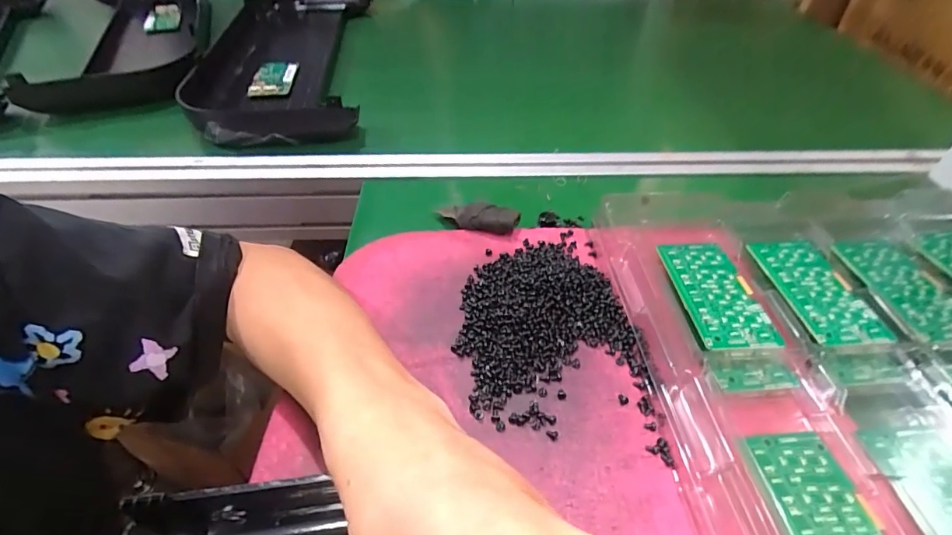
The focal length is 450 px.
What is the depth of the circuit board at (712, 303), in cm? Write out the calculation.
Edge pixels: (656, 247), (783, 346)
True size ≈ 10.6 cm
Size in the image = √((783 - 656)² + (346 - 247)²) = 161 px
Distance from the camera = focal length · true size / size in the image = 450 · 10.6 / 161 = 29.6 cm
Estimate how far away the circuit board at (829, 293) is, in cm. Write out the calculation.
Edge pixels: (745, 246), (895, 340)
True size ≈ 11.9 cm
Size in the image = √((895 - 745)² + (340 - 246)²) = 177 px
Distance from the camera = focal length · true size / size in the image = 450 · 11.9 / 177 = 30.3 cm
